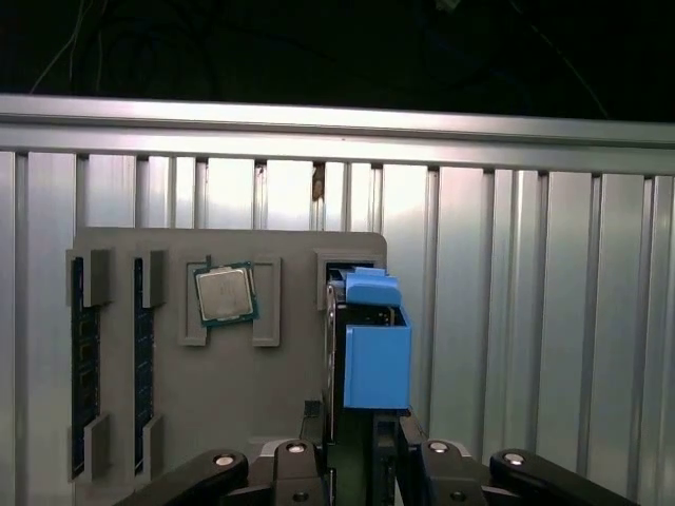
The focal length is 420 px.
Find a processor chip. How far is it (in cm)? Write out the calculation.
Pixel: (226, 292)
Opposite edges: (221, 265), (230, 321)
Apparent size = √((230 − 221)² + (321 − 265)²) = 57 px
Real size ≈ 3.7 cm
Distance = focal length × real size / apparent size = 420 × 3.7 / 57 = 27.3 cm
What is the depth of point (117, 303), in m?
0.272
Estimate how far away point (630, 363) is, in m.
0.304
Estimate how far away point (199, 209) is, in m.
0.286
